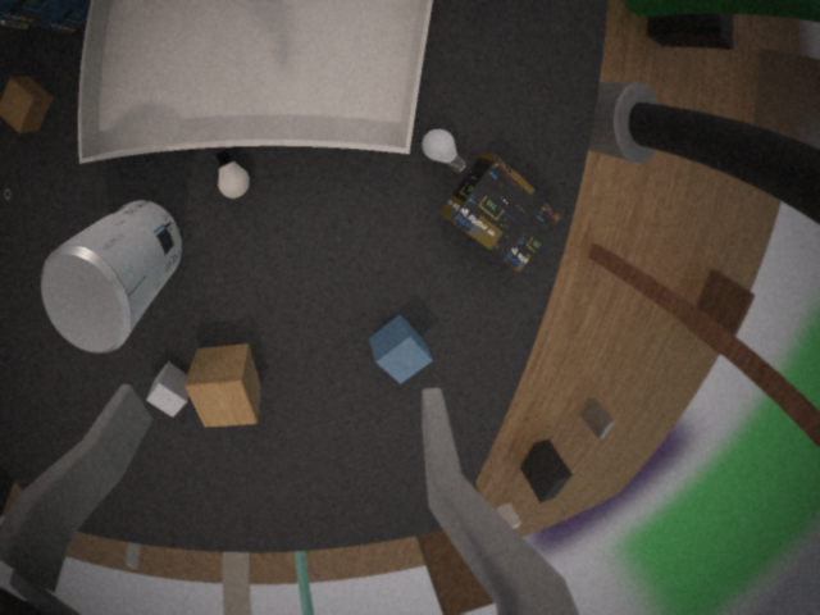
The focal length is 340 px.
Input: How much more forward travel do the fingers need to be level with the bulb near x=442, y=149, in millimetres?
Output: 195 millimetres
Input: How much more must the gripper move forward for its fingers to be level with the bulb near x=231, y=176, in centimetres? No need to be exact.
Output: 16 centimetres
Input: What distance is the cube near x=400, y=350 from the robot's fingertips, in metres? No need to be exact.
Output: 0.21 metres
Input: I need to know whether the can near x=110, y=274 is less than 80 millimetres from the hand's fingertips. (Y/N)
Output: N
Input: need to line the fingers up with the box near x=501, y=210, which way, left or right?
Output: right
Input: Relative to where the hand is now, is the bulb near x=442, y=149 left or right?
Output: right
